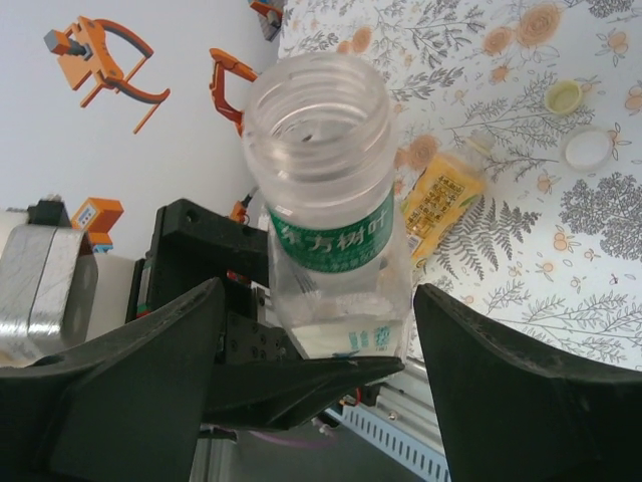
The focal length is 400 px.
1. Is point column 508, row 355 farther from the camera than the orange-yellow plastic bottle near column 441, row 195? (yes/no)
no
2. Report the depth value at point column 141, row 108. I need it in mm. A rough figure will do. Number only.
672
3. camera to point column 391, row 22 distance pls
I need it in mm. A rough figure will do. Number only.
544
